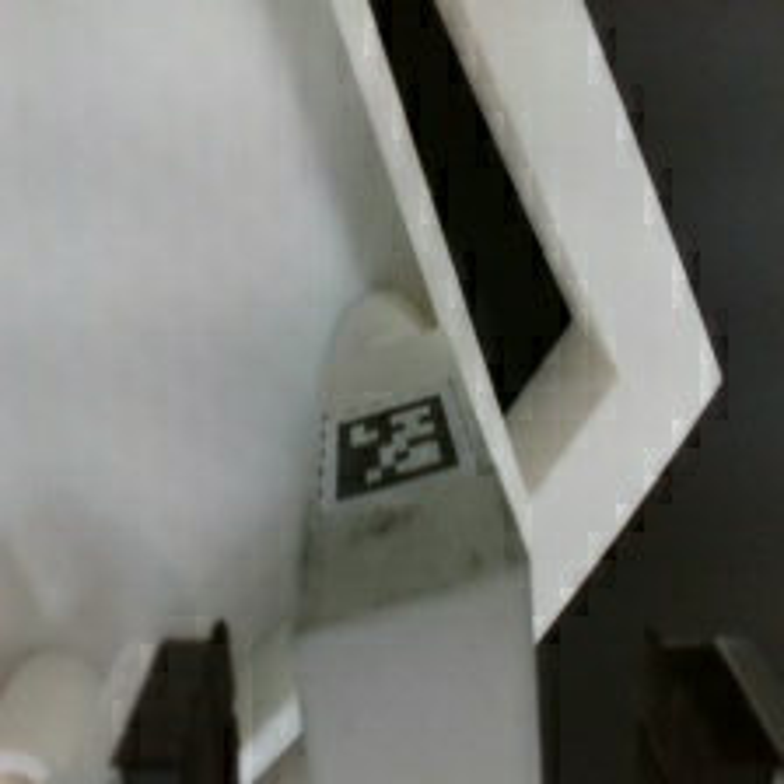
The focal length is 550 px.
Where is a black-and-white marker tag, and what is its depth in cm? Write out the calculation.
Location: (421, 435)
Endpoints: (323, 465), (465, 426)
Span in pixels = sqrt((465 - 323)**2 + (465 - 426)**2) = 147 px
Actual span ~ 2.5 cm
Distance = focal length * actual span / span in pixels = 550 * 2.5 / 147 = 9.4 cm
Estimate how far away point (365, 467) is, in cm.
9.3
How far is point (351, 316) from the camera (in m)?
0.150
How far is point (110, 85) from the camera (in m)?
0.136
